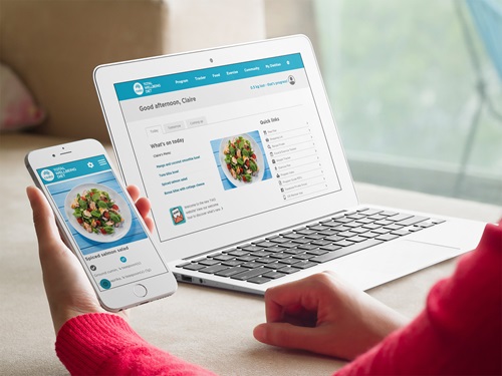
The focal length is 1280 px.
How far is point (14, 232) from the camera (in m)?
1.34
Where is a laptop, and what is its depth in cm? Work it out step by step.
Position in the image: (257, 170)
Edge pixels: (94, 71), (417, 270)
Span in the image = √((417 − 94)² + (270 − 71)²) = 379 px
Physical span ≈ 36.6 cm
Depth = focal length × physical span / span in the image = 1280 × 36.6 / 379 = 123.6 cm
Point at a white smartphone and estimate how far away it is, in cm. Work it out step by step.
Position in the image: (101, 224)
Edge pixels: (53, 147), (148, 300)
Span in the image = √((148 − 53)² + (300 − 147)²) = 180 px
Physical span ≈ 14.8 cm
Depth = focal length × physical span / span in the image = 1280 × 14.8 / 180 = 105.2 cm
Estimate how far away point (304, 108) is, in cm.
132.4
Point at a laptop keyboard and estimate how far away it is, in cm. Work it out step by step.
Position in the image: (309, 246)
Edge pixels: (177, 266), (442, 220)
Span in the image = √((442 − 177)² + (266 − 220)²) = 269 px
Physical span ≈ 25.2 cm
Depth = focal length × physical span / span in the image = 1280 × 25.2 / 269 = 119.9 cm
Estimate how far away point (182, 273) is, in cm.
114.5
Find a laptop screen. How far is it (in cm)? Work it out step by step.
Position in the image: (227, 145)
Edge pixels: (133, 149), (325, 139)
Span in the image = √((325 − 133)² + (149 − 139)²) = 192 px
Physical span ≈ 18.9 cm
Depth = focal length × physical span / span in the image = 1280 × 18.9 / 192 = 126.0 cm
